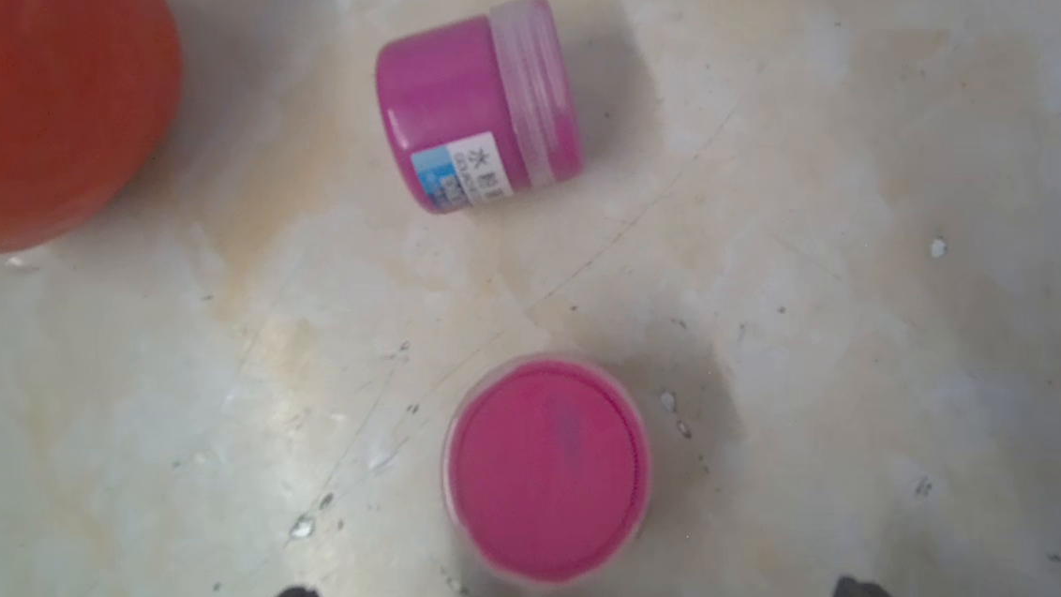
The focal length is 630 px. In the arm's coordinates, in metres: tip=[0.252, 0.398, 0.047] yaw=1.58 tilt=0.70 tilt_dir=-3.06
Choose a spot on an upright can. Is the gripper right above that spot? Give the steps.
Upright can: at (546, 467)
Spot straight below the gripper: (586, 593)
Error right in the image ≈ -0.006 m
Error up in the image ≈ 0.017 m
Image right, in the arm's axes = (cos(yaw), sin(yaw)) = (cos(1.58), sin(1.58)) = (-0.009, 1.000)
Image up, in the arm's axes = (-sin(yaw), cos(yaw)) = (-1.000, -0.009)
Move = error right · image right + error up · image up = -0.006 · (-0.009, 1.000) + 0.017 · (-1.000, -0.009) = (-0.017, -0.006) m
Goal = tip + move = (0.252, 0.398) + (-0.017, -0.006) = (0.235, 0.392) m
Length of the move = √((-0.017)² + (-0.006)²) = 0.018 m
Lined up (within 0.02 m)? 0.018 < 0.02, so yes
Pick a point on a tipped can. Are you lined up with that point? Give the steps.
Tipped can: at (472, 107)
Spot straight below the gripper: (586, 593)
Error right in the image ≈ -0.021 m
Error up in the image ≈ 0.073 m
Image right, in the arm's axes = (cos(yaw), sin(yaw)) = (cos(1.58), sin(1.58)) = (-0.009, 1.000)
Image up, in the arm's axes = (-sin(yaw), cos(yaw)) = (-1.000, -0.009)
Move = error right · image right + error up · image up = -0.021 · (-0.009, 1.000) + 0.073 · (-1.000, -0.009) = (-0.073, -0.022) m
Goal = tip + move = (0.252, 0.398) + (-0.073, -0.022) = (0.179, 0.376) m
Length of the move = √((-0.073)² + (-0.022)²) = 0.076 m
Lined up (within 0.02 m)? 0.076 ≥ 0.02, so no
